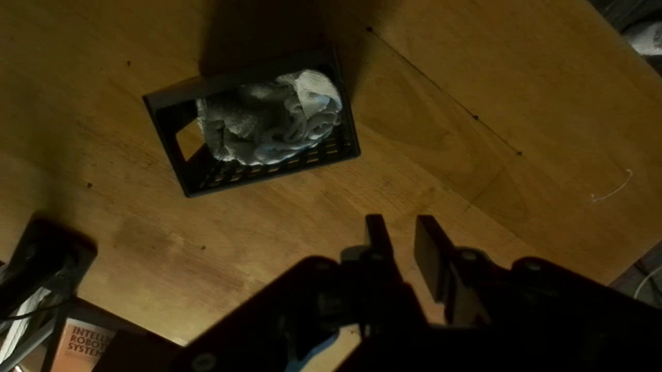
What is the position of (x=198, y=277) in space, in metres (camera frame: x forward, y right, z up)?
(0.474, -0.166, -0.112)

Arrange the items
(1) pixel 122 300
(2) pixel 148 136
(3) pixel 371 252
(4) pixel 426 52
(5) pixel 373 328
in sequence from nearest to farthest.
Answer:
(5) pixel 373 328 < (3) pixel 371 252 < (4) pixel 426 52 < (2) pixel 148 136 < (1) pixel 122 300

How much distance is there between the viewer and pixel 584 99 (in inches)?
15.40

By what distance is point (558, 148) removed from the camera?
413 mm

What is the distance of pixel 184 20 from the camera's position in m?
0.353

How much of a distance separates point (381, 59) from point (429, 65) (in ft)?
0.155

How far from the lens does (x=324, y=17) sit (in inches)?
13.98

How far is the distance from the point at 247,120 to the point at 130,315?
0.331 m

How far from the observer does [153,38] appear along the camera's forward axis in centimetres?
35.9

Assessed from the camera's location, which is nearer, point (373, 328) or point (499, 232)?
point (373, 328)

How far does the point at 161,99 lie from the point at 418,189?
0.278 metres

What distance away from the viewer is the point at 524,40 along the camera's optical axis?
1.204 ft

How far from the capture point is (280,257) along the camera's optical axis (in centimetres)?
46.6

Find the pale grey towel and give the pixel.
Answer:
(269, 122)

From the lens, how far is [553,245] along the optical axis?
0.464 metres

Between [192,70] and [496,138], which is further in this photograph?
[496,138]

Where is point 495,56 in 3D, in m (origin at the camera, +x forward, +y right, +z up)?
(0.372, 0.160, 0.129)

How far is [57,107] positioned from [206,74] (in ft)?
0.517
